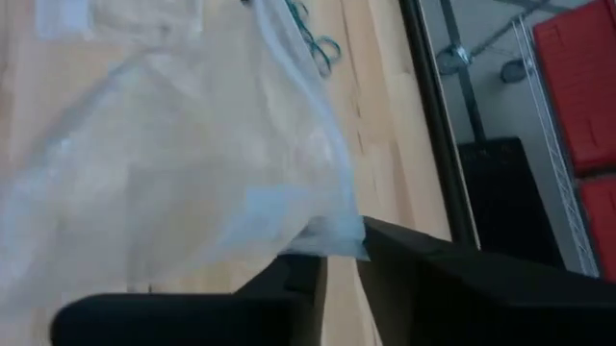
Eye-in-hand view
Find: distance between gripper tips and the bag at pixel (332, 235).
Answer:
1.9 centimetres.
